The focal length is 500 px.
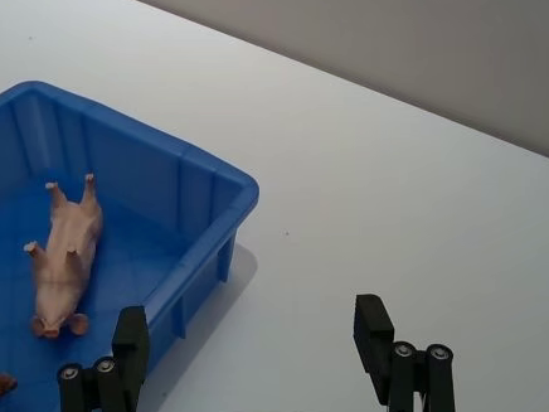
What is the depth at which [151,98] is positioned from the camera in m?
0.436

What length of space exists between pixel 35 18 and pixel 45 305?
388mm

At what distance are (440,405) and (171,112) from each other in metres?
0.348

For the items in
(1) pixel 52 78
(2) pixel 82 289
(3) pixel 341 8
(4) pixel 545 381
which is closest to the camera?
(2) pixel 82 289

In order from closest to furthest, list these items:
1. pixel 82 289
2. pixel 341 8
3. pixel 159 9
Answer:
pixel 82 289, pixel 341 8, pixel 159 9

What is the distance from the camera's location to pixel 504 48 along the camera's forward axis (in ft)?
1.397

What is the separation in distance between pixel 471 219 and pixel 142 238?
0.802ft

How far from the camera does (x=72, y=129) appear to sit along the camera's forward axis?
1.027ft

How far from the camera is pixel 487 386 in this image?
295mm

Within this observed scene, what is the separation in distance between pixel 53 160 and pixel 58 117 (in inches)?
1.63

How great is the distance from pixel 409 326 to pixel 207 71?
11.98 inches

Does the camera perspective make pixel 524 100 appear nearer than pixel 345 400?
No

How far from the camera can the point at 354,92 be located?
48.9 centimetres

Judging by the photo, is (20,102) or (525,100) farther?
(525,100)

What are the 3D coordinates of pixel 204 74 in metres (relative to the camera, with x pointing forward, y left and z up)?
(0.474, 0.068, 0.127)

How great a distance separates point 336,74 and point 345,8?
6.9 centimetres

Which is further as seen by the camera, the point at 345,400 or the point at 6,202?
the point at 6,202

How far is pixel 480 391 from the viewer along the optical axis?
29.2 cm

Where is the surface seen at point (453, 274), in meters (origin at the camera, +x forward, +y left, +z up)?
(0.348, -0.121, -0.046)

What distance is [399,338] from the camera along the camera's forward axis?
12.09 inches

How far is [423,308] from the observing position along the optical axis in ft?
1.066

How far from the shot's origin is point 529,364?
1.010 ft

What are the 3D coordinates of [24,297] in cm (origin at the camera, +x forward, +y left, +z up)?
(28.0, 14.6, -5.4)
